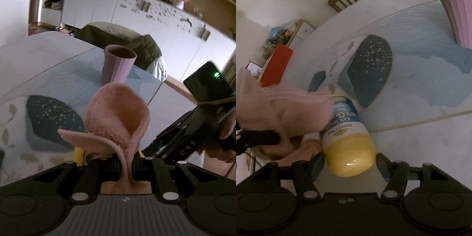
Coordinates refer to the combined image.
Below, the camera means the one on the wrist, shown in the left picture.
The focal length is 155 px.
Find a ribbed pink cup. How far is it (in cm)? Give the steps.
Pixel: (118, 64)
Edge pixels: (103, 64), (132, 67)
Apparent size = √((132 − 103)² + (67 − 64)²) = 29 px
Physical size ≈ 7.1 cm
Depth = focal length × physical size ÷ apparent size = 155 × 7.1 ÷ 29 = 37.9 cm
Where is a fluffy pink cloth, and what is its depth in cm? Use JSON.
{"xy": [118, 117], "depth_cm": 13.2}
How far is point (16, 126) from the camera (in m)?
0.250
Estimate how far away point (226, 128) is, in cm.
16.0
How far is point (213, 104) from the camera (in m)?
0.180
